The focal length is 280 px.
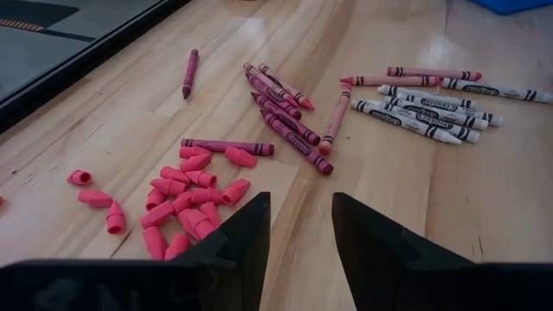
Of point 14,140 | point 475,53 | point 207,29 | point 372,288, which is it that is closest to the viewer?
point 372,288

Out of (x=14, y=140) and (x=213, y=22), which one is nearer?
(x=14, y=140)

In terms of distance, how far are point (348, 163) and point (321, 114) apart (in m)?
0.060

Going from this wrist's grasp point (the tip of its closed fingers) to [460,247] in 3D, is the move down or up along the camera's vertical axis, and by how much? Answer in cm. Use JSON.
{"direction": "down", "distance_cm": 3.5}

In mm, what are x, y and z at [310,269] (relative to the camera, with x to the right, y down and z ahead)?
(19, 66, 167)

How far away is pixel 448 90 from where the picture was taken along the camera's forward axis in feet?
0.860

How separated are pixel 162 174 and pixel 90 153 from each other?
3.40 inches

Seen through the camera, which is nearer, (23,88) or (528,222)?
(528,222)

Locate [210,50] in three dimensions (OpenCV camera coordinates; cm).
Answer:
(-8.5, -13.4, 35.0)

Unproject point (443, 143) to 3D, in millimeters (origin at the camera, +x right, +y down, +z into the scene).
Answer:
(132, -11, 221)

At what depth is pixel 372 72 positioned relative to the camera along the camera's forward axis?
11.46 inches

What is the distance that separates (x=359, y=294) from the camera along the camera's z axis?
0.266 ft

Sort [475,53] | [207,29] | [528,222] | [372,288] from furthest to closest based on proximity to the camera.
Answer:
[207,29], [475,53], [528,222], [372,288]

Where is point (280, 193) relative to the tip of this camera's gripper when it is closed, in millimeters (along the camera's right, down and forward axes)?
(-9, 7, 93)

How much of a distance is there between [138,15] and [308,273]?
0.424 metres

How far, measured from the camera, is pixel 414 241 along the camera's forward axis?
2.65 inches

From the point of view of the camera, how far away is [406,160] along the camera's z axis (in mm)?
214

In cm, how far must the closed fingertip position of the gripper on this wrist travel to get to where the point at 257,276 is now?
4.1

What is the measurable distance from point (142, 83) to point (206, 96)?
0.085 m

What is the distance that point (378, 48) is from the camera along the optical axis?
0.320m

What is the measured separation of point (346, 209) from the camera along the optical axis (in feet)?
0.291

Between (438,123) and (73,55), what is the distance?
410 mm

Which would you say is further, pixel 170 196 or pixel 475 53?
pixel 475 53

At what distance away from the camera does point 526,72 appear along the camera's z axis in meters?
0.270

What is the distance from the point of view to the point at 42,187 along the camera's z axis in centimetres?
22.3

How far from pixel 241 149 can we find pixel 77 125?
0.178m

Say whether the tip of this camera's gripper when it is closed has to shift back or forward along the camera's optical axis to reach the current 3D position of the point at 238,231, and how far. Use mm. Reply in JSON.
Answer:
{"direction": "back", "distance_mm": 38}
